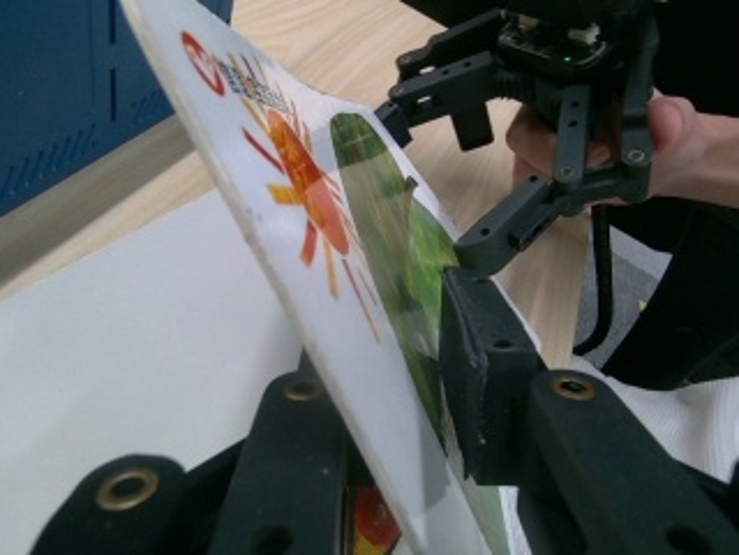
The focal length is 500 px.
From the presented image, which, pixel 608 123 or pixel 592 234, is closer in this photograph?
pixel 608 123

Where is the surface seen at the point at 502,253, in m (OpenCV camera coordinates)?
(0.048, -0.009, 0.183)

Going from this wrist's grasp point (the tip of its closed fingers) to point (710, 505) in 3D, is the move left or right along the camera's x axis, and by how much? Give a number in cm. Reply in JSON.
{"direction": "right", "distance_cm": 2.5}

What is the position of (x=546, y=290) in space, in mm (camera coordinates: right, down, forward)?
(96, 7, 274)

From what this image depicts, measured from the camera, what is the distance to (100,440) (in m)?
0.149

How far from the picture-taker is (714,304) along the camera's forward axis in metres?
0.402

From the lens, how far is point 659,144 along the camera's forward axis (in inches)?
8.52

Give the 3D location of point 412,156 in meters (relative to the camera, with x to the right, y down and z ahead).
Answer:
(0.026, -0.075, 0.310)

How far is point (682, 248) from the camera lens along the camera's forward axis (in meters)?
0.407

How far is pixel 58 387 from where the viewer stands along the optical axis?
15.3 centimetres

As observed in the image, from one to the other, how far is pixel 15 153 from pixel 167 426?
0.360 ft

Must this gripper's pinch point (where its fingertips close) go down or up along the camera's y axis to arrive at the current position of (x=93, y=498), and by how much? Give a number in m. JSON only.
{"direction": "down", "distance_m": 0.017}

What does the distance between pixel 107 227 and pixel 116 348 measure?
5.5 centimetres

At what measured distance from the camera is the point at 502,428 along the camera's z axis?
78 millimetres

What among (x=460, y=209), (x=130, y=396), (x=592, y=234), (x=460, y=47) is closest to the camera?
(x=130, y=396)

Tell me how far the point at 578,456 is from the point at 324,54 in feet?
1.152

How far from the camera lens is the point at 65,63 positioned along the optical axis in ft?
0.560

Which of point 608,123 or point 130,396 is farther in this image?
point 608,123

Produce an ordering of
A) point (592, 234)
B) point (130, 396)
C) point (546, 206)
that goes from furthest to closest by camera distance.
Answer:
1. point (592, 234)
2. point (546, 206)
3. point (130, 396)

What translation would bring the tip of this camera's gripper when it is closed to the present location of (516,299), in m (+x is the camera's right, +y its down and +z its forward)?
(0.067, 0.005, 0.148)

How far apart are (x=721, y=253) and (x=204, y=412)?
1.292ft

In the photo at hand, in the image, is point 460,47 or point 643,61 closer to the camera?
point 643,61

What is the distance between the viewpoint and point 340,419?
6.6 centimetres

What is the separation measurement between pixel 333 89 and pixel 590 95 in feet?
0.580

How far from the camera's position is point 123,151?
0.225 metres

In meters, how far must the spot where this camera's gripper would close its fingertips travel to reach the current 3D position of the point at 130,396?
0.103
